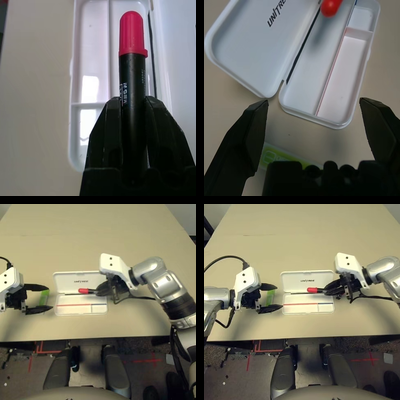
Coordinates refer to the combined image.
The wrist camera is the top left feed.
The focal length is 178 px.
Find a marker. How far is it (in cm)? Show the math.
Location: (132, 52)
Edge pixels: (121, 97), (145, 97)
Size in the image = 145 - 121 = 24 px
Physical size ≈ 1.6 cm
Distance from the camera = focal length * physical size / size in the image = 178 * 1.6 / 24 = 11.9 cm
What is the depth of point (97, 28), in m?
0.195
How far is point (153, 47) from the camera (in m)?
0.187
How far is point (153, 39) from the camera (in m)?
0.188
